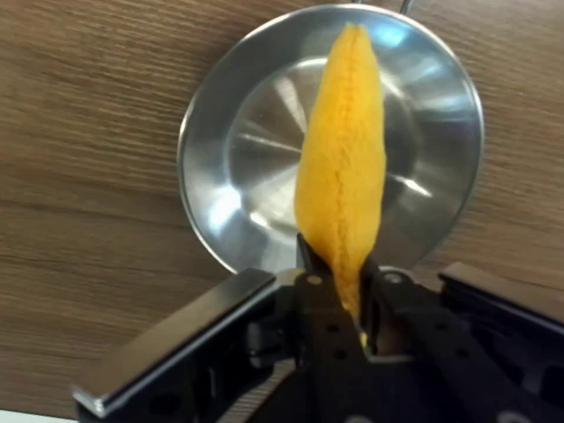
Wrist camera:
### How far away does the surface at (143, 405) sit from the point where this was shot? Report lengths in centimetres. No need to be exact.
8 centimetres

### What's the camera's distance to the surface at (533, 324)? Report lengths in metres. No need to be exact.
0.11 metres

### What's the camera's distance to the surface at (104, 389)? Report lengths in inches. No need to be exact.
3 inches

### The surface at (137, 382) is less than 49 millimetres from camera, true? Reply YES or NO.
NO

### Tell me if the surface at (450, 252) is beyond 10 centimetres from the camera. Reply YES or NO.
YES

